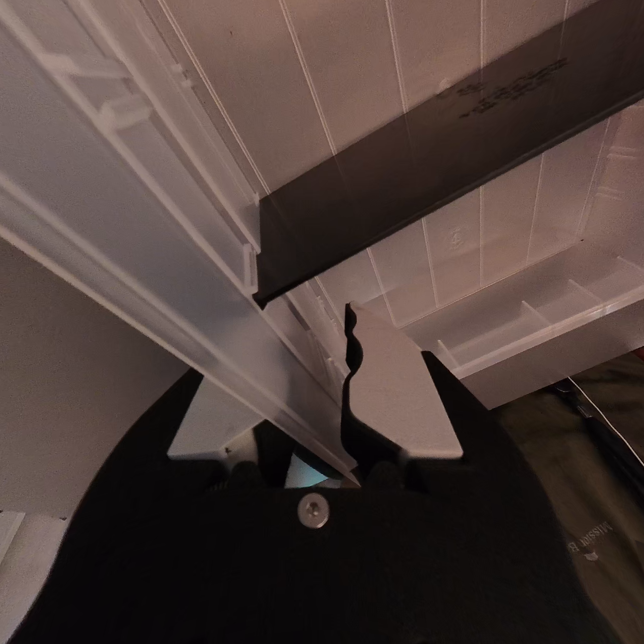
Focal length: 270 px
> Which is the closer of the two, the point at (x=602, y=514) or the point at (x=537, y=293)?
the point at (x=537, y=293)
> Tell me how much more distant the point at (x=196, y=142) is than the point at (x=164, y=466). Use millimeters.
about 20 mm
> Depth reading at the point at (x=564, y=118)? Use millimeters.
about 67 mm
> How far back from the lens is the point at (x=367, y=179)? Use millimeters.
about 92 mm
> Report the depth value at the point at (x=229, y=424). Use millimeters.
about 70 mm
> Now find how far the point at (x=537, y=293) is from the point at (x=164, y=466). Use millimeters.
about 228 mm
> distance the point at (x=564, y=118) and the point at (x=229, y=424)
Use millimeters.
about 114 mm
